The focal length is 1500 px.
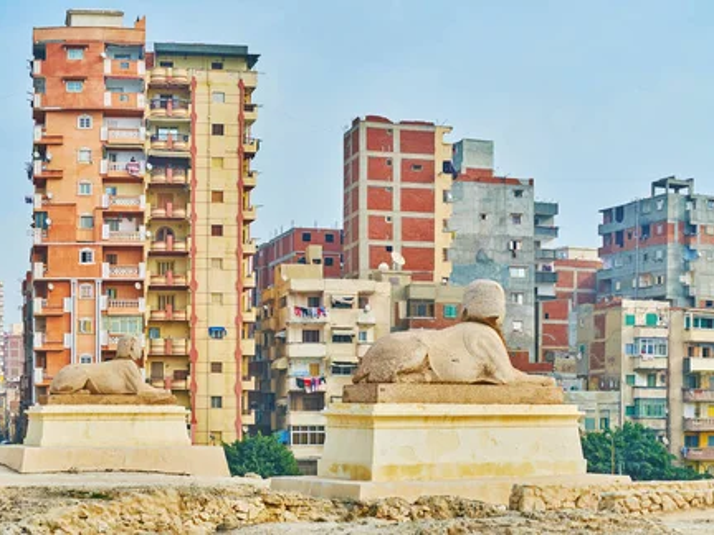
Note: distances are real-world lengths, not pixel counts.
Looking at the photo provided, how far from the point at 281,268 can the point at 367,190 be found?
669cm

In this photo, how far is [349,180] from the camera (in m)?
76.9

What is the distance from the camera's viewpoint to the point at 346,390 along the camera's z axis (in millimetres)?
18313

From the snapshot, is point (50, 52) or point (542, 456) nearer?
point (542, 456)

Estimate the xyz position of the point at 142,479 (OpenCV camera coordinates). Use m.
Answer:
(-3.79, 3.77, 26.56)

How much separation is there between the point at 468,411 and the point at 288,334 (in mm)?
50676

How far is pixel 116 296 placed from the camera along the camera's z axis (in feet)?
216

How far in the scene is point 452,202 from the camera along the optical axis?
258 feet

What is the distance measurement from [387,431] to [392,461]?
35 centimetres

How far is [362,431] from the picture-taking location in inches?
691

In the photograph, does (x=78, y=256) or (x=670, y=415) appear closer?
(x=78, y=256)

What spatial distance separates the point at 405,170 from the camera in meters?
75.4

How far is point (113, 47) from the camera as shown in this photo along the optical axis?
66569 mm

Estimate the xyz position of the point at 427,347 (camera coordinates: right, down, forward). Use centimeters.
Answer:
(85, 98, 1830)

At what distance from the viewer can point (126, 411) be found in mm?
29378

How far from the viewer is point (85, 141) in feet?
215

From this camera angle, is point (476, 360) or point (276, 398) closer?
point (476, 360)

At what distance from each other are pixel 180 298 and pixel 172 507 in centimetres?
4915

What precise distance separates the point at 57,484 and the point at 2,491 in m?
1.17

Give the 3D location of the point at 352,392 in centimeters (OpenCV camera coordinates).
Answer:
(-5, 150, 1803)

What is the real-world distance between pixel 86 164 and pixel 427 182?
60.1ft

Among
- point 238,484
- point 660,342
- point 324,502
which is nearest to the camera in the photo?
point 324,502

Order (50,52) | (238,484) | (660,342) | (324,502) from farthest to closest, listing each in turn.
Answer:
(660,342) > (50,52) > (238,484) > (324,502)
